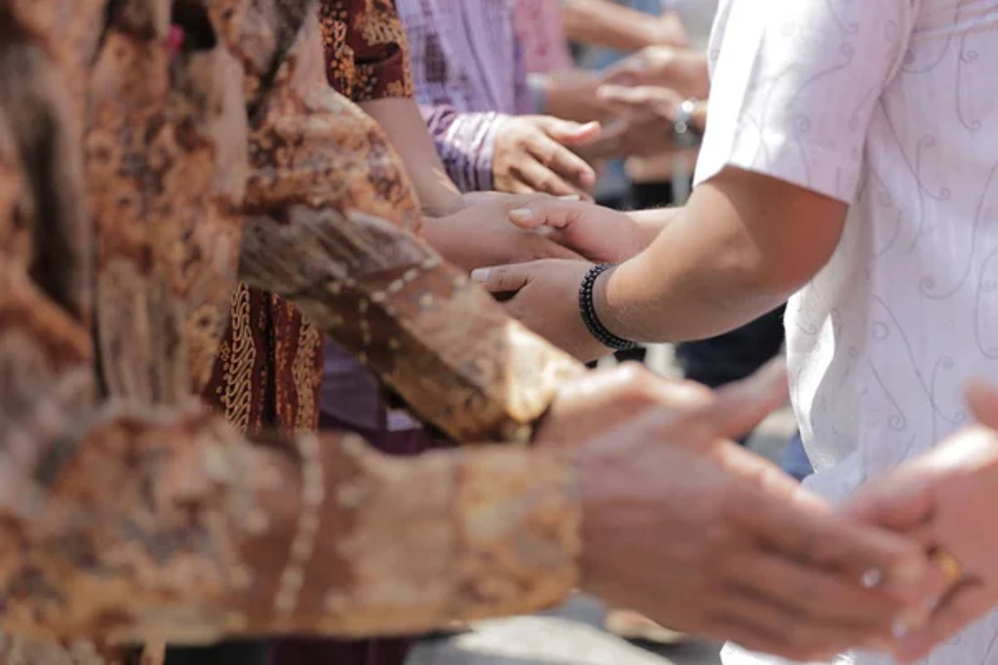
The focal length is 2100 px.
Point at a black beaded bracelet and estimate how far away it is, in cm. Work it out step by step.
Position in the image: (591, 311)
Edges: (586, 273), (611, 348)
Span in the image = √((611 - 586)² + (348 - 273)²) = 79 px
Physical span ≈ 6.5 cm
Depth = focal length × physical span / span in the image = 2100 × 6.5 / 79 = 172.8 cm
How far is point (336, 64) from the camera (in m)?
1.847
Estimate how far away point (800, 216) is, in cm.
151.6
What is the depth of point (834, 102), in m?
1.501
